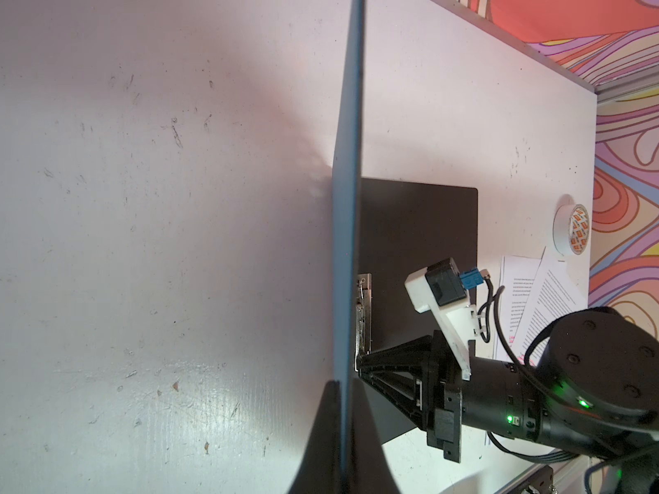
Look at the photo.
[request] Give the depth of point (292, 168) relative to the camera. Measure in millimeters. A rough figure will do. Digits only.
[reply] 277
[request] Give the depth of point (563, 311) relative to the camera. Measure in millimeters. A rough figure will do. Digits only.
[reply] 555
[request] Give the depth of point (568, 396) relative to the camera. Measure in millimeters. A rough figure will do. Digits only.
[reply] 181
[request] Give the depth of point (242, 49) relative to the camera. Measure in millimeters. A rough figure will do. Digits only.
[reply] 251
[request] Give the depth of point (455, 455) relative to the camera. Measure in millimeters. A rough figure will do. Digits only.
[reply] 227
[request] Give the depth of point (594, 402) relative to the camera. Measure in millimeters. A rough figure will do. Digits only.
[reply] 166
